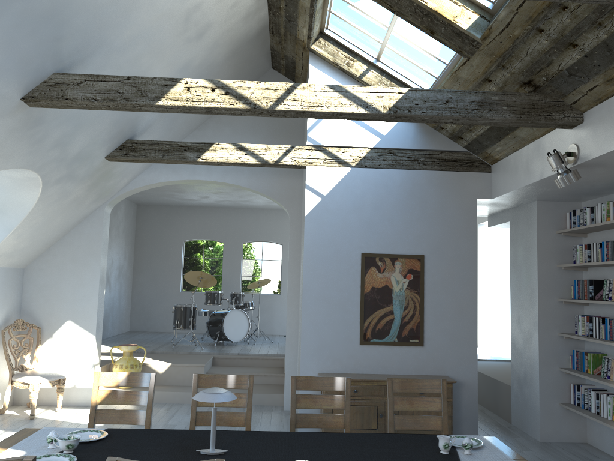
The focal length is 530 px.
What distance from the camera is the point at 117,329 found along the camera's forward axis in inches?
449

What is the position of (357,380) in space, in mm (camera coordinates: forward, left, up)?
(5669, -540, -1595)

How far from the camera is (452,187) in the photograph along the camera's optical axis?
6.30 m

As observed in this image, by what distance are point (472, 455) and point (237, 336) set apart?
290 inches

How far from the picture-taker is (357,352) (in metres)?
6.06

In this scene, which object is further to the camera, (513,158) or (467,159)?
(467,159)

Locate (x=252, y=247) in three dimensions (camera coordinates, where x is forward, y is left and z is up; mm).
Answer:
(12661, 1306, -393)

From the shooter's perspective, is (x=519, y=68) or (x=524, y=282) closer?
(x=519, y=68)

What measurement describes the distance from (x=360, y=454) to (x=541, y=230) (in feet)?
14.0

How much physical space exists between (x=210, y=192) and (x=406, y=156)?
5.25 m

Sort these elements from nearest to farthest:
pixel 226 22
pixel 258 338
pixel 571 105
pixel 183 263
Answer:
pixel 571 105 → pixel 226 22 → pixel 258 338 → pixel 183 263

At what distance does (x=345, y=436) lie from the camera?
11.2 feet

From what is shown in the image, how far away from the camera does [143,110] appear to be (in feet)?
14.4

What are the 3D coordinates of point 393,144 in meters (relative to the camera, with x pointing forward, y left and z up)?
(6.32, -1.02, 1.02)

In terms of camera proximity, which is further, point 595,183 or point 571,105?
point 595,183

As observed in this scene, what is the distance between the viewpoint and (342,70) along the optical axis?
250 inches

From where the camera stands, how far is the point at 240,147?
626 cm

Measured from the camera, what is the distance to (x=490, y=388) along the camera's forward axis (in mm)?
7545

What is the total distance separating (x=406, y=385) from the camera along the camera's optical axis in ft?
13.6

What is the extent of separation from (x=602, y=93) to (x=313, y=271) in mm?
3369

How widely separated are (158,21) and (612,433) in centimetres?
610

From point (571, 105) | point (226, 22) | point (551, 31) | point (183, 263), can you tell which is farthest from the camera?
point (183, 263)

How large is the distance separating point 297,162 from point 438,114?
7.44ft
